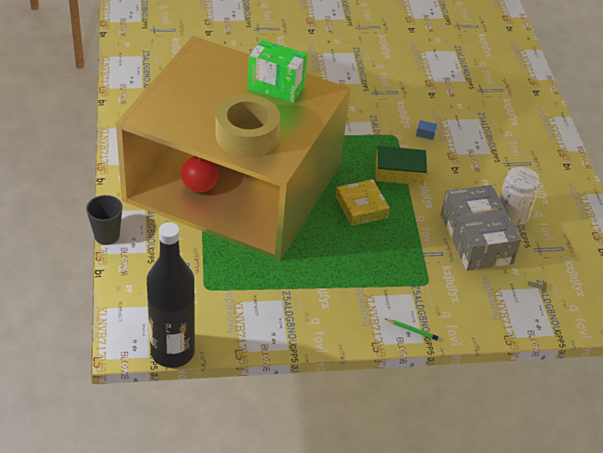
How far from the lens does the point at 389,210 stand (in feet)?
6.764

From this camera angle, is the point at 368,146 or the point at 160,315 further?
the point at 368,146

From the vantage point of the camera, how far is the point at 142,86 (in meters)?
2.302

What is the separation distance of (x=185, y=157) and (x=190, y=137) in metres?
0.242

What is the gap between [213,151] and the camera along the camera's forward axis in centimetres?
188.0

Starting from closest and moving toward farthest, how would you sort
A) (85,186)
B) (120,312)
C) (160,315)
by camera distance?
1. (160,315)
2. (120,312)
3. (85,186)

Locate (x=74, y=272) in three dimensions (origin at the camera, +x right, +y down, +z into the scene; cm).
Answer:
(-63.7, 13.0, 297.6)

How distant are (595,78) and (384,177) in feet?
6.204

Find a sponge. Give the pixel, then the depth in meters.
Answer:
(401,165), 2.124 meters

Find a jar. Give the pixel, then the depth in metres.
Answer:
[519,194], 2.024 metres

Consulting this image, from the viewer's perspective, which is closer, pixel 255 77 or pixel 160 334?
pixel 160 334

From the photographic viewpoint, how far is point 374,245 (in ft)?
6.640

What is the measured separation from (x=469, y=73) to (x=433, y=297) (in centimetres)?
68.3

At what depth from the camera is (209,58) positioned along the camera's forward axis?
2062 millimetres

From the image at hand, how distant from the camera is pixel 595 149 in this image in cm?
349.2

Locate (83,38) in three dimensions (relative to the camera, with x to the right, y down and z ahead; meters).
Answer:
(-0.763, -0.655, 3.712)

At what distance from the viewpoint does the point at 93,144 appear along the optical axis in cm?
334.4

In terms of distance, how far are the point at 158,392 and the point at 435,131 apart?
1.022 meters

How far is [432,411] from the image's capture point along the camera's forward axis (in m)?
2.740
